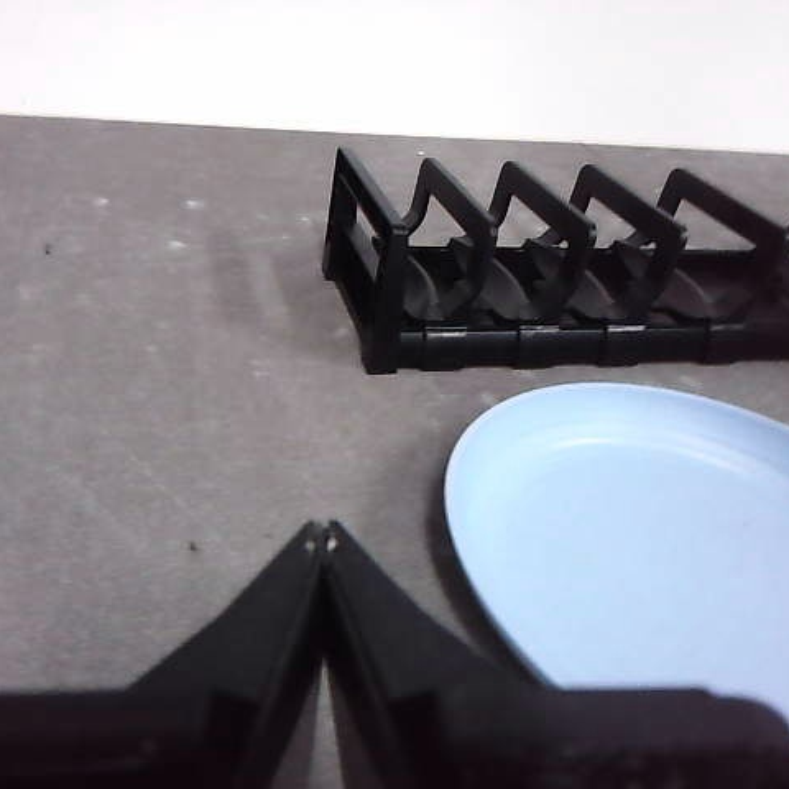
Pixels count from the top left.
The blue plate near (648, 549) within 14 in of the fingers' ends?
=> Yes.
